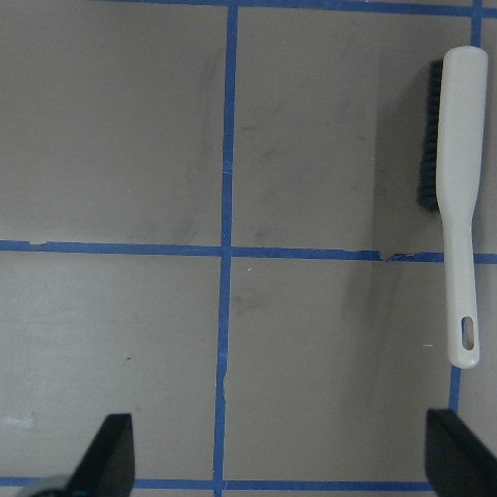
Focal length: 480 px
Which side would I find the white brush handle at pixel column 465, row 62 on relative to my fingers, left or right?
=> right
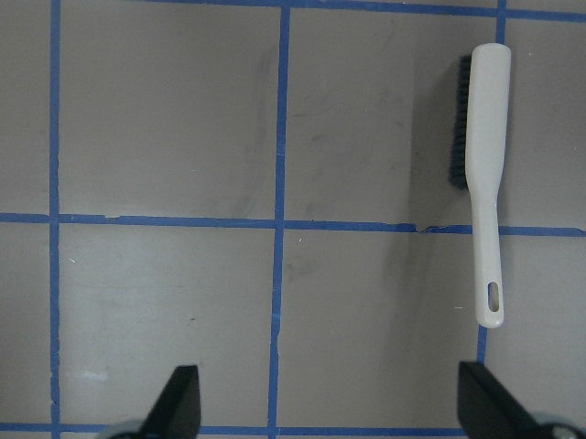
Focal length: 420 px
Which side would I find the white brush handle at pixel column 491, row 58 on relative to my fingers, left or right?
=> right
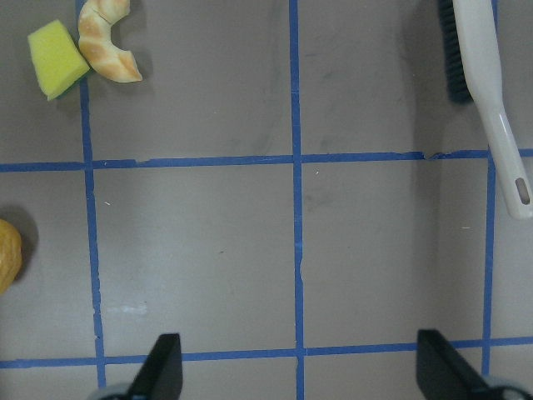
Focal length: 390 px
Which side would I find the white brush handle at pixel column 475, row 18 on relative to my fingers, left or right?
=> right
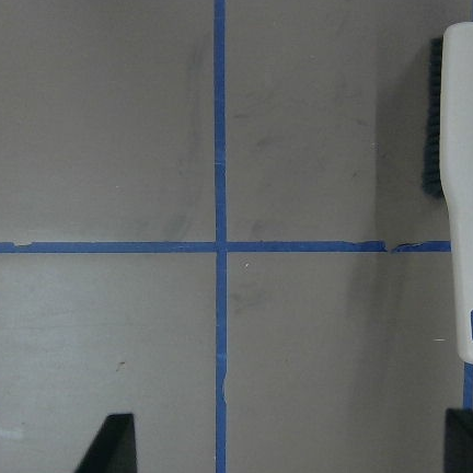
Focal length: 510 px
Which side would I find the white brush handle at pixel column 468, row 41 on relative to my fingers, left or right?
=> right
